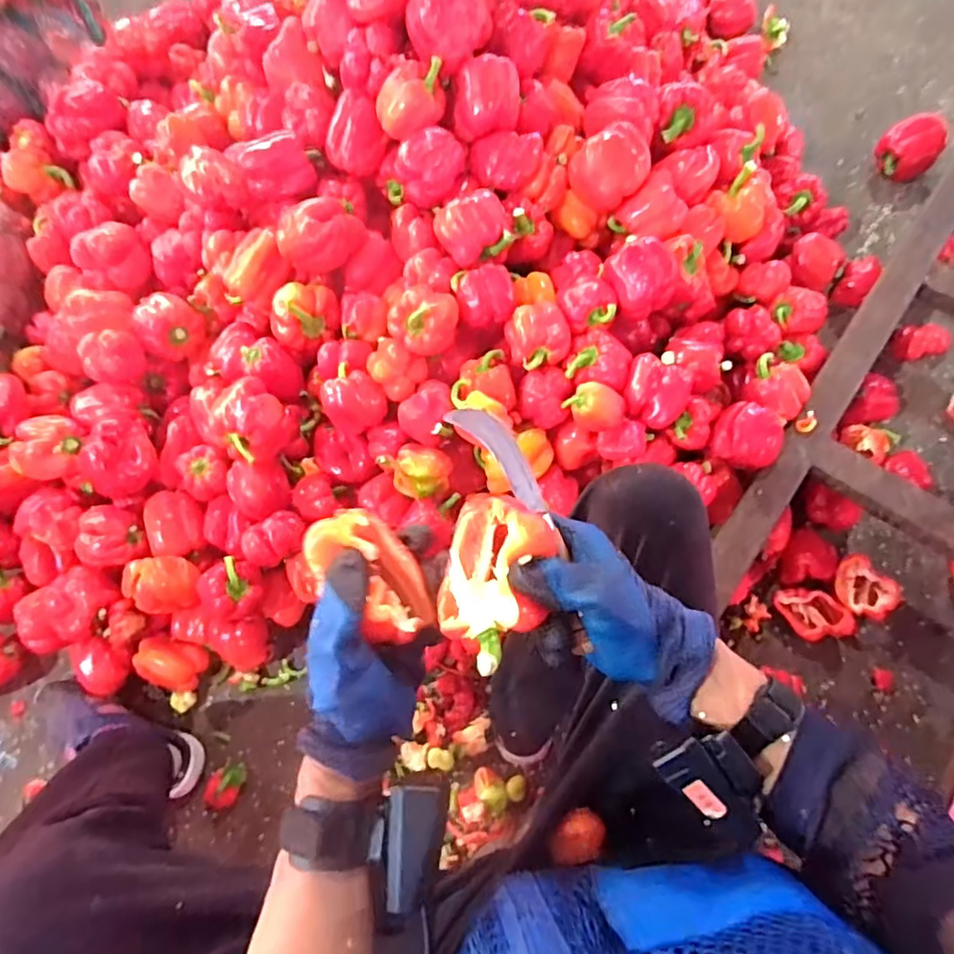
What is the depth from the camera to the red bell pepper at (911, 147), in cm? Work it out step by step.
Edge pixels: (941, 115), (881, 175)
True size across the view ≈ 14.9 cm
Size in pixels = √((941 - 881)² + (175 - 115)²) = 85 px
Focal length ≈ 590 px
Depth = focal length · true size / size in pixels = 590 · 14.9 / 85 = 103.4 cm
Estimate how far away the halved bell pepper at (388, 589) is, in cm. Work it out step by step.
Edge pixels: (316, 521), (420, 632)
True size across the view ≈ 10.0 cm
Size in pixels = √((420 - 316)² + (632 - 521)²) = 152 px
Depth = focal length · true size / size in pixels = 590 · 10.0 / 152 = 38.8 cm
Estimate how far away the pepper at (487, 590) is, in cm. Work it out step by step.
Edge pixels: (519, 502), (478, 670)
True size across the view ≈ 10.6 cm
Size in pixels = √((519 - 478)² + (670 - 502)²) = 173 px
Depth = focal length · true size / size in pixels = 590 · 10.6 / 173 = 36.2 cm
